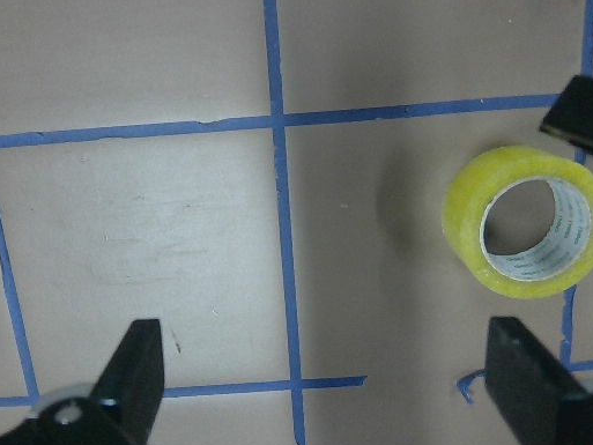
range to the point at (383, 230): 0.451 metres
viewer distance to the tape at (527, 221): 0.456 metres
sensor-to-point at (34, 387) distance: 0.490 metres
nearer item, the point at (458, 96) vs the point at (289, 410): the point at (458, 96)
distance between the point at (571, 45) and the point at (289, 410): 0.385 metres
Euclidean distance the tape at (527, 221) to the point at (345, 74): 0.197 metres
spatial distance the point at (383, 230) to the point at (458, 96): 0.122 metres
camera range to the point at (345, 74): 0.411 metres
